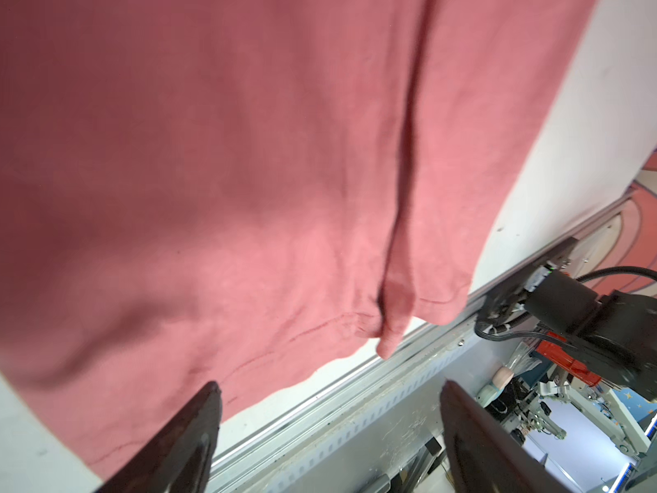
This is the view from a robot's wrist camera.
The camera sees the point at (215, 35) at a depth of 70 mm.
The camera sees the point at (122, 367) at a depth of 108 mm.
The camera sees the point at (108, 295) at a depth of 92 mm.
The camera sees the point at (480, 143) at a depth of 142 mm.
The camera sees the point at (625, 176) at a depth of 381 mm.
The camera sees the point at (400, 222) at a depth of 139 mm.
